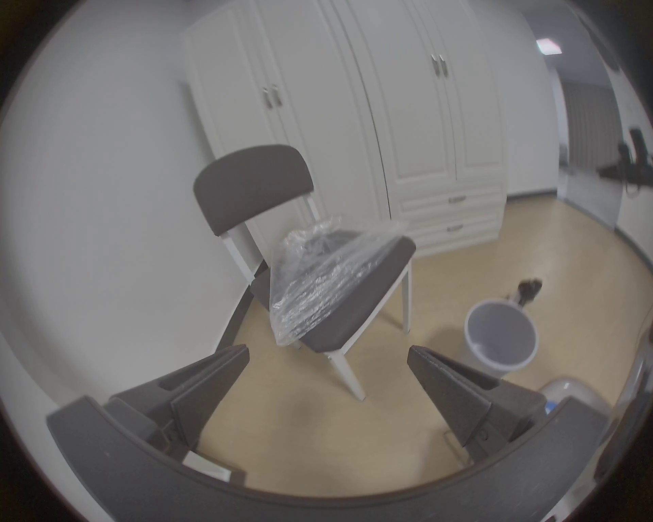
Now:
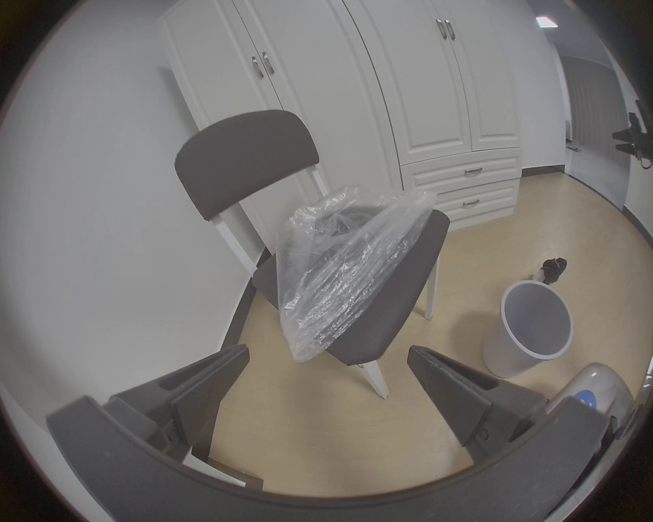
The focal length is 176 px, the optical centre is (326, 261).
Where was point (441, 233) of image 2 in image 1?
[405, 257]
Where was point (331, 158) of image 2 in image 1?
[327, 185]
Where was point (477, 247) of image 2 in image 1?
[459, 269]
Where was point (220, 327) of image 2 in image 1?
[216, 329]
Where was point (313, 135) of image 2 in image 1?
[311, 163]
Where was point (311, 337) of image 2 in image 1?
[290, 329]
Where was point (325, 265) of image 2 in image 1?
[305, 278]
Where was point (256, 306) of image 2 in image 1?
[252, 312]
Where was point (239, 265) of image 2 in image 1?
[239, 274]
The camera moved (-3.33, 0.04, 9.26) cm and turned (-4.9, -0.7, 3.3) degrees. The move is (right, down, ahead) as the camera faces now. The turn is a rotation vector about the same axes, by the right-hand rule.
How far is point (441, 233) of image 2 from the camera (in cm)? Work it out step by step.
In image 1: (405, 257)
Lens distortion: too large to triangulate
Depth ≈ 31.5 cm
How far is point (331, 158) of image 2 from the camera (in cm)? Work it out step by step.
In image 1: (327, 185)
Lens distortion: too large to triangulate
Depth ≈ 69.9 cm
